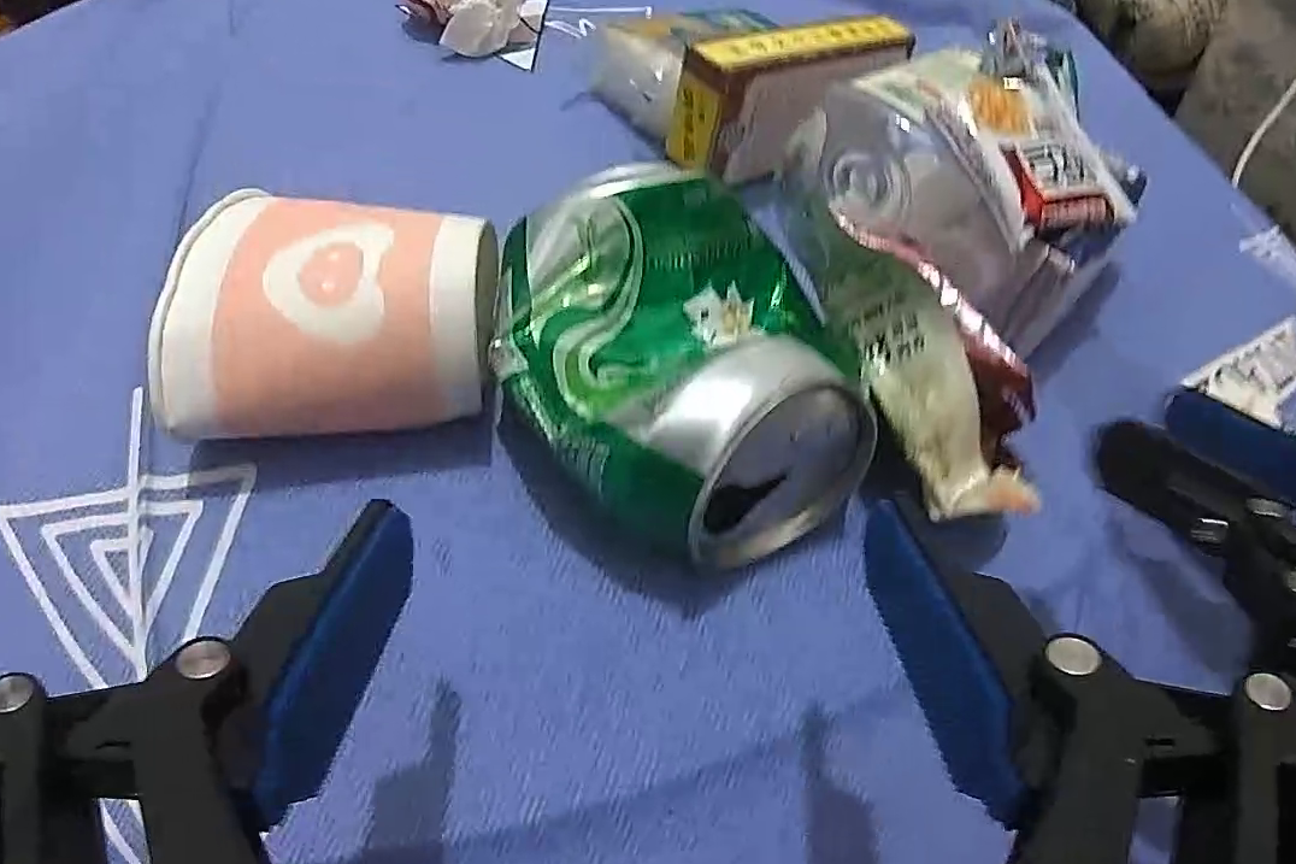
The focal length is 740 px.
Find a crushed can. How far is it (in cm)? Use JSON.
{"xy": [619, 284], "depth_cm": 18.8}
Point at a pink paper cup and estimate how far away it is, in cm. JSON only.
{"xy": [299, 317], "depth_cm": 16.2}
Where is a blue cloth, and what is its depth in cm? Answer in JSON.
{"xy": [634, 818], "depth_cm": 13.7}
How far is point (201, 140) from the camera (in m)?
0.27
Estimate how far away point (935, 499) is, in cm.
17.0
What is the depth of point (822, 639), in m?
0.17
